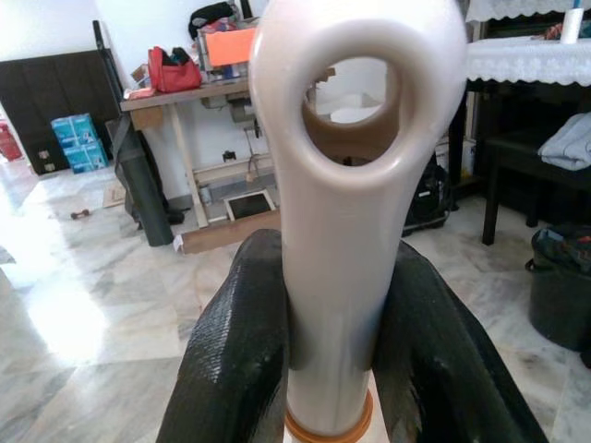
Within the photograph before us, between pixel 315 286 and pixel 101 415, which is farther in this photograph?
pixel 101 415

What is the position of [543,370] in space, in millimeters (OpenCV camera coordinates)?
(651, 401, 1008)

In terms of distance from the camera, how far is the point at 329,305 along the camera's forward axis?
6.7 cm

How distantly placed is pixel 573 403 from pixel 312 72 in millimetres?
1185

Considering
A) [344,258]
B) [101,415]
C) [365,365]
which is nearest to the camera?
[344,258]

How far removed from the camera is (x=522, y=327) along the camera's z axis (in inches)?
44.95

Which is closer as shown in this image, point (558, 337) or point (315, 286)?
point (315, 286)

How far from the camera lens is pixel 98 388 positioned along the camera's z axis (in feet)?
3.681

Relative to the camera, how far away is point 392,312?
0.245ft

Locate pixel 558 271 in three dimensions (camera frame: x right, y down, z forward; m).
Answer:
(0.661, 0.130, 0.964)

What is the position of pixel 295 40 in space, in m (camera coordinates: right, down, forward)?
(-0.001, -0.032, 0.066)

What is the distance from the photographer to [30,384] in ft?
3.829

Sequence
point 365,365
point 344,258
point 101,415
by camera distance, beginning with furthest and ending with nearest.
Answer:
1. point 101,415
2. point 365,365
3. point 344,258

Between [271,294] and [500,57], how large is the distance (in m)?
1.563

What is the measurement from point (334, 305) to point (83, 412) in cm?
127.9

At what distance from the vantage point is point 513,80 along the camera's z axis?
51.02 inches

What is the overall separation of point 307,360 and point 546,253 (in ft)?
3.835

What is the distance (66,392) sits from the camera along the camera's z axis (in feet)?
3.679

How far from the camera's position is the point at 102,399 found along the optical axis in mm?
1086

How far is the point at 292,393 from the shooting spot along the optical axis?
0.087 metres

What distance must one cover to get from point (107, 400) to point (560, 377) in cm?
124.7

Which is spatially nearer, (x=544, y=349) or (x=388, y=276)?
(x=388, y=276)

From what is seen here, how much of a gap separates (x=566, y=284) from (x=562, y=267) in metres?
0.045
